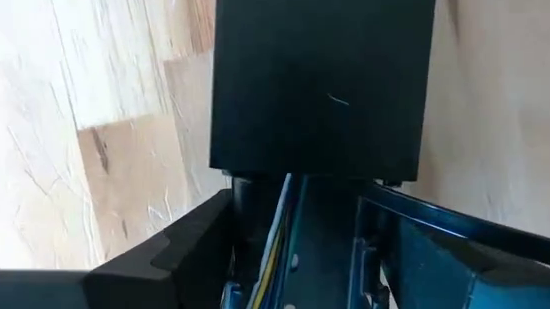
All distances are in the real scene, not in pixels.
Q1. How far would I have to move to get from the spot at pixel (136, 69) to the spot at pixel (171, 92) in a straight line?
A1. 17 mm

Q2. Looking at this photo, what's the depth of the spot at pixel (171, 92)?
a) 86 mm b) 132 mm
A2. b)

Q3. How far apart are the spot at pixel (101, 186) and the spot at pixel (457, 99) in real space, point to point?
a) 149 mm b) 49 mm c) 260 mm d) 86 mm
A3. a)

Q4. Depth-wise, which is further back, the spot at pixel (155, 241) or the spot at pixel (457, 99)?
a) the spot at pixel (457, 99) b) the spot at pixel (155, 241)
A4. a)

